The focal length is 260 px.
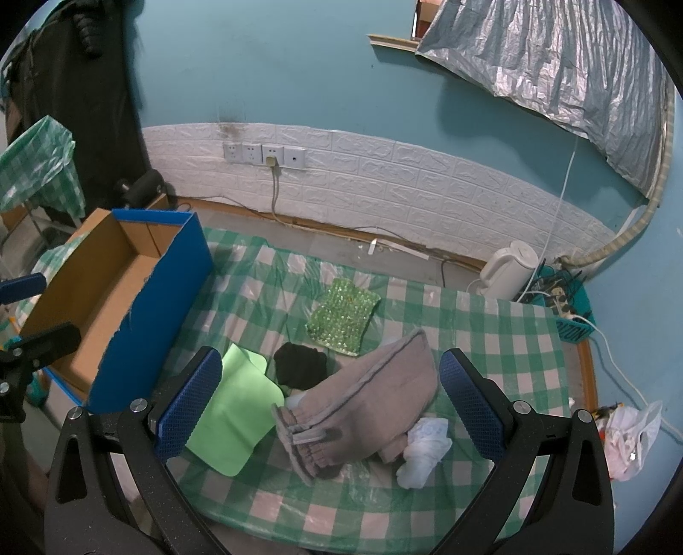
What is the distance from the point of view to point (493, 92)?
1.450 ft

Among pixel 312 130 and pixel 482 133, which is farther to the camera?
pixel 312 130

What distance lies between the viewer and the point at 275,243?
100.0cm

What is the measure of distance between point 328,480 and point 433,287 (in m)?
0.321

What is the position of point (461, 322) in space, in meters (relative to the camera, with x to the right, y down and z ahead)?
(0.210, 0.074, 0.381)

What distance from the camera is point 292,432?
0.649ft

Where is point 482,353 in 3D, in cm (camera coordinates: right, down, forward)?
(24.0, 12.2, 35.4)

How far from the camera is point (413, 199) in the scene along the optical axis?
0.840m

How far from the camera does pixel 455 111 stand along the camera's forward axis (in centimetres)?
57.6

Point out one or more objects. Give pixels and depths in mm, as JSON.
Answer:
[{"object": "flat light-green cloth", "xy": [233, 410], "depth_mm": 274}, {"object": "crumpled white cloth", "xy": [423, 453], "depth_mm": 229}, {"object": "white brick-pattern wall panel", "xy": [427, 205], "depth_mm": 843}, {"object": "folded grey ribbed garment", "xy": [367, 401], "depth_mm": 241}, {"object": "white electric kettle", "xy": [508, 269], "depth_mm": 699}, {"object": "green sequined pouch", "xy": [344, 316], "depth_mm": 369}]

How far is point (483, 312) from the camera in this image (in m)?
0.386

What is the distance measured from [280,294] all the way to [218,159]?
0.811m

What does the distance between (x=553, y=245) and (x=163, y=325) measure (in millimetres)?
1198

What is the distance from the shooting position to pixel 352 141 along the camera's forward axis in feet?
2.457

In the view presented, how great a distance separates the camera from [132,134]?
806mm

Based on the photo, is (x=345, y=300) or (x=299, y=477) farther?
(x=345, y=300)

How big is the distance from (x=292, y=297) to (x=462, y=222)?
73.1 centimetres

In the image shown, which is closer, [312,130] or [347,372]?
[347,372]
